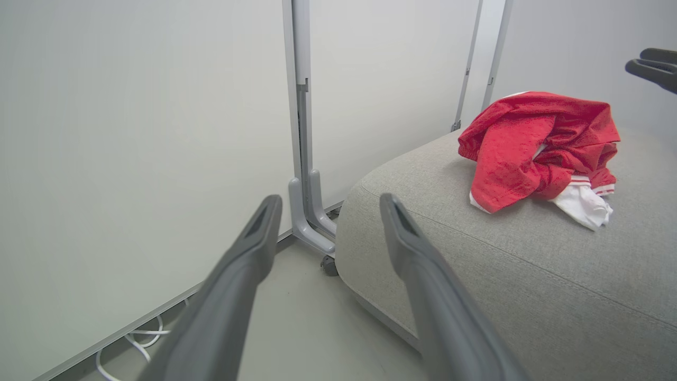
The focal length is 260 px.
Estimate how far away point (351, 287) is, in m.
0.544
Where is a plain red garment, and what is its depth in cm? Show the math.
Location: (530, 119)
Edge pixels: (476, 161), (615, 126)
Span in pixels = √((615 - 476)² + (161 - 126)²) = 143 px
Actual span ≈ 18.8 cm
Depth = focal length · actual span / span in pixels = 260 · 18.8 / 143 = 34.2 cm
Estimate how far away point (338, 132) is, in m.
0.806
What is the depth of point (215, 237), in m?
0.600
